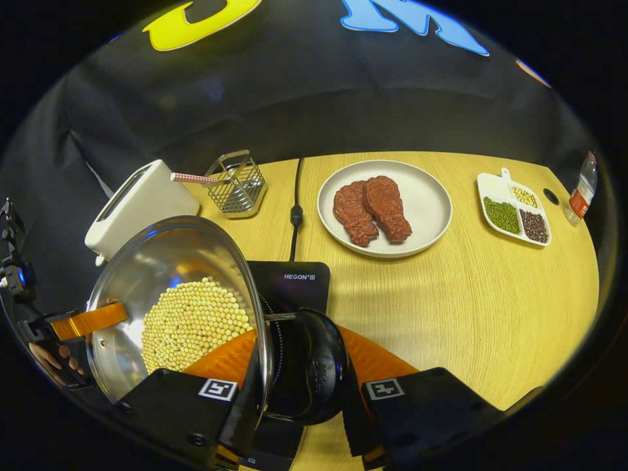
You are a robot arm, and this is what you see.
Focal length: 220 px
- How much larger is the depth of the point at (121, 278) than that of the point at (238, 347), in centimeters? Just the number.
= 7.3
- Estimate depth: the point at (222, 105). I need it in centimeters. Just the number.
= 36.4
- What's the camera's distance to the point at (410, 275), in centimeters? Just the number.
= 23.8
